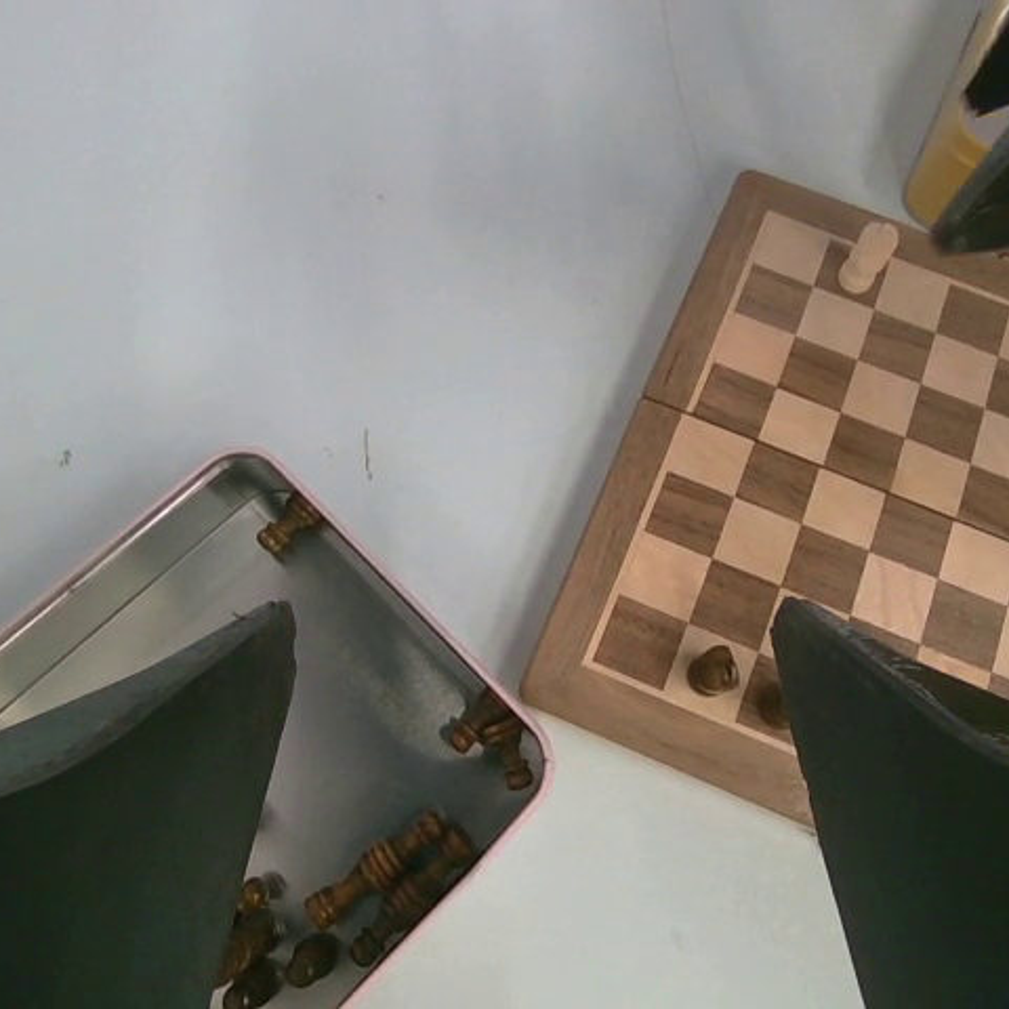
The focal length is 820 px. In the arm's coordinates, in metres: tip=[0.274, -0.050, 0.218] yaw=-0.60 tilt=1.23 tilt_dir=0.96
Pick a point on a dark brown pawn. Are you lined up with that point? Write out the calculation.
Dark brown pawn: pixel (381, 867)
Spot straight below the gripper: (532, 707)
Offset right in the image ≈ -0.055 m
Offset up in the image ≈ -0.054 m
Image right, in the arm's axes = (cos(yaw), sin(yaw)) = (cos(-0.60), sin(-0.60)) = (0.825, -0.565)
Image up, in the arm's axes = (-sin(yaw), cos(yaw)) = (0.565, 0.825)
Move = offset right × image right + offset up × image up = -0.055 × (0.825, -0.565) + (-0.054) × (0.565, 0.825) = (-0.076, -0.013) m
New position = tip + move = (0.274, -0.050) + (-0.076, -0.013) = (0.198, -0.063) m
Distance to move = √((-0.076)² + (-0.013)²) = 0.077 m
Lined up (within 0.02 m)? 0.077 ≥ 0.02, so no
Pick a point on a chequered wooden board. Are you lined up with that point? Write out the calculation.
Chequered wooden board: pixel (928, 457)
Spot straight below the gripper: (532, 707)
Offset right in the image ≈ 0.174 m
Offset up in the image ≈ 0.111 m
Image right, in the arm's axes = (cos(yaw), sin(yaw)) = (cos(-0.60), sin(-0.60)) = (0.825, -0.565)
Image up, in the arm's axes = (-sin(yaw), cos(yaw)) = (0.565, 0.825)
Move = offset right × image right + offset up × image up = 0.174 × (0.825, -0.565) + 0.111 × (0.565, 0.825) = (0.206, -0.007) m
New position = tip + move = (0.274, -0.050) + (0.206, -0.007) = (0.480, -0.057) m
Distance to move = √(0.206² + (-0.007)²) = 0.206 m
Lined up (within 0.02 m)? 0.206 ≥ 0.02, so no
